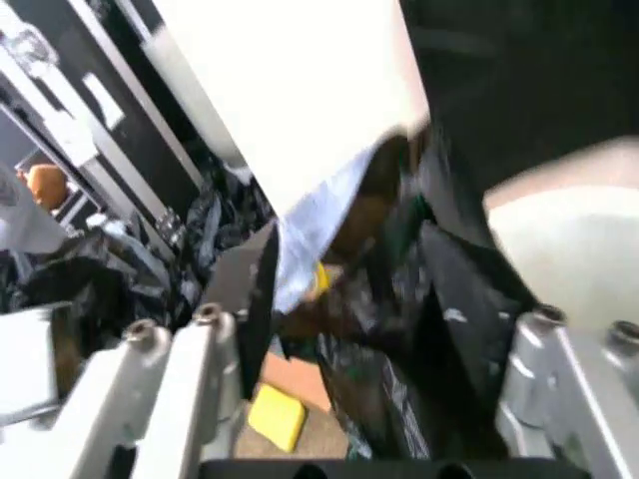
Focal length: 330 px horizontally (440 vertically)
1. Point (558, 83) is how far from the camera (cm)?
30.2
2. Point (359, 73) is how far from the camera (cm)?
45.2
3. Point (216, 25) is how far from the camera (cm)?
52.9
